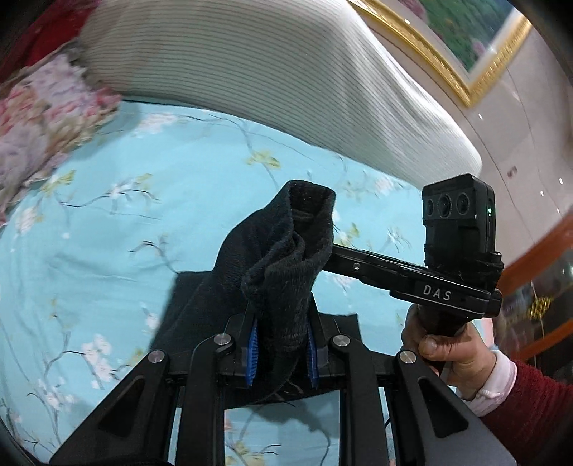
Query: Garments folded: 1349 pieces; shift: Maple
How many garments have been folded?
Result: 1349 pieces have been folded.
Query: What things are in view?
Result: A dark garment, a black gripper, a hand with a red sleeve, a floral sheet, a flowered pillow, a white ribbed pillow or cushion and part of a gold frame are in view.
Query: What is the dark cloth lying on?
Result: A bed with a floral sheet
Query: What's the camera's distance to the light blue floral bedsheet at (107, 215)? Reply in plain English.
Result: Close to 25.8 cm.
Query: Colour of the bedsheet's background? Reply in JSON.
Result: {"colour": "light blue"}
